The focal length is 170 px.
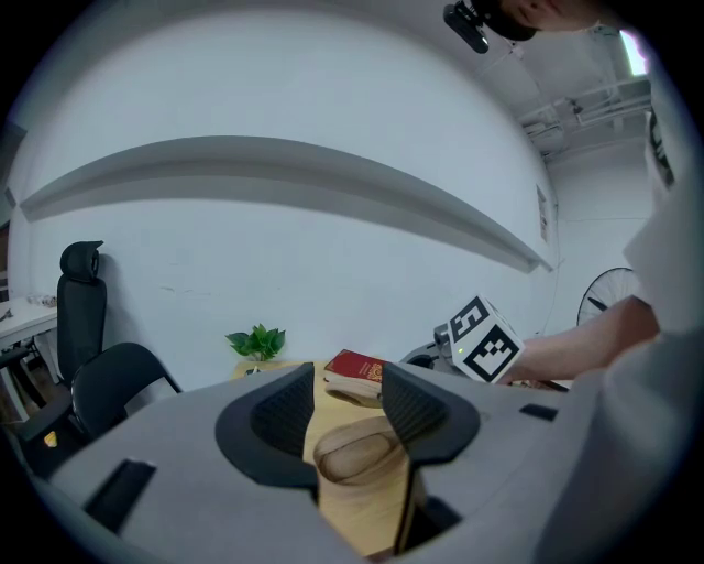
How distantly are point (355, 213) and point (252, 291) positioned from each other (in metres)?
0.503

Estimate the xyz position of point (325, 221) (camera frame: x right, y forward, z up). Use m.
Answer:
(-0.103, 0.614, 0.228)

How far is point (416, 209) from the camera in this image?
73.7cm

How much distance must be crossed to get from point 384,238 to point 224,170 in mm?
707

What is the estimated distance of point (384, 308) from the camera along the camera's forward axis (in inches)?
28.67

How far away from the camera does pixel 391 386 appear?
0.314 feet

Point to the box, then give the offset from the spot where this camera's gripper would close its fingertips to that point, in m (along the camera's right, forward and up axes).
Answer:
(354,366), offset (0.003, 0.460, -0.259)

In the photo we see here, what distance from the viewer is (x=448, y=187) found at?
0.594 metres

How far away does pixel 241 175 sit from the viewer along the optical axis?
497 mm

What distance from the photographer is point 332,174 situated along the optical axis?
59.0 centimetres

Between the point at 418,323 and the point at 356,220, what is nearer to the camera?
the point at 356,220

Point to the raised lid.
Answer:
[354,389]

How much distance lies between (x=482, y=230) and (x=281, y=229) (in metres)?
1.181

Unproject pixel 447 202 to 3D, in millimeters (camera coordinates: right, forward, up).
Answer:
(445, 671, 369)

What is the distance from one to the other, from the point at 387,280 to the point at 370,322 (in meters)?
0.200

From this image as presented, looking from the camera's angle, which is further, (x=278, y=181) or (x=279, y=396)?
(x=278, y=181)

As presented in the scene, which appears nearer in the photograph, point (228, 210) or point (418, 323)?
point (228, 210)

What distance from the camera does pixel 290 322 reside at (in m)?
0.611

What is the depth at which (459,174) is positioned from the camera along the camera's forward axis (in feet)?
2.019
